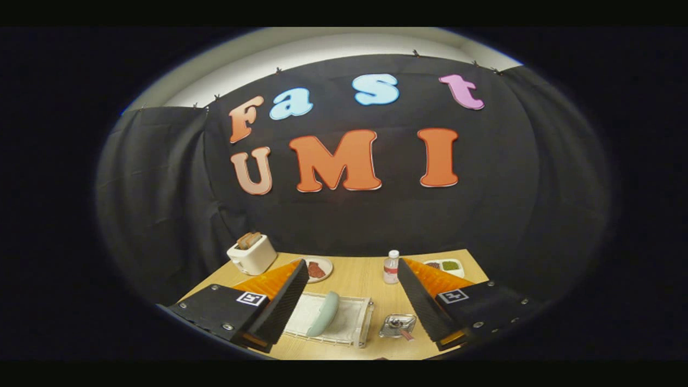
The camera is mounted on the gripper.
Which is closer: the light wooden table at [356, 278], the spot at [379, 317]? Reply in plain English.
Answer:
Of the spot at [379, 317] and the light wooden table at [356, 278], the one nearer the lens is the spot at [379, 317].
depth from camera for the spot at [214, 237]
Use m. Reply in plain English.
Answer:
The camera is separated from the spot at [214, 237] by 0.839 meters.
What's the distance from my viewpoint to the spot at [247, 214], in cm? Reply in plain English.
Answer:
The depth of the spot at [247, 214] is 92.7 centimeters.
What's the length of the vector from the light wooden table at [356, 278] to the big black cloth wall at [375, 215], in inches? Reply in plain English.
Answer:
The light wooden table at [356, 278] and the big black cloth wall at [375, 215] are 11.3 inches apart.
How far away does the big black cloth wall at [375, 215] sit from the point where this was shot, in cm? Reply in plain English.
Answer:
From the lens, the big black cloth wall at [375, 215] is about 72.3 centimeters away.
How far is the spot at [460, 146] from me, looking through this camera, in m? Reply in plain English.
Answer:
The camera sees the spot at [460, 146] at a depth of 0.570 meters.
